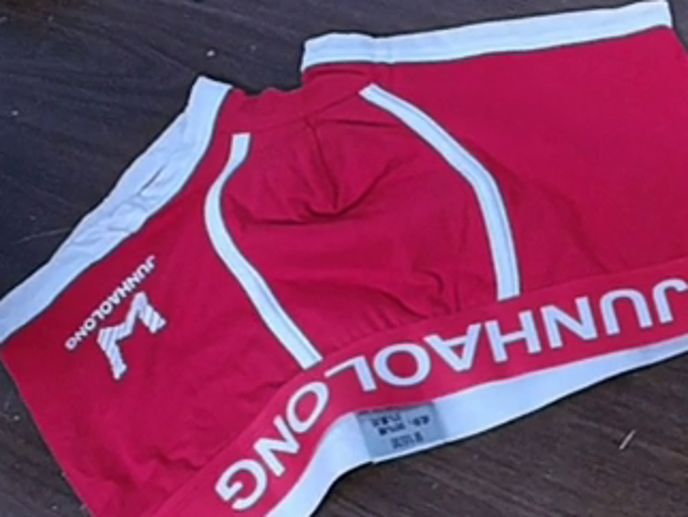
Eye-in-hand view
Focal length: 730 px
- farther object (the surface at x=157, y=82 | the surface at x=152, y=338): surface at x=157, y=82
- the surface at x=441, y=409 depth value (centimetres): 29.3
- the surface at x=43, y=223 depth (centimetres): 39.9
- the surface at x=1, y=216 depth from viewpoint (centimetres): 41.2
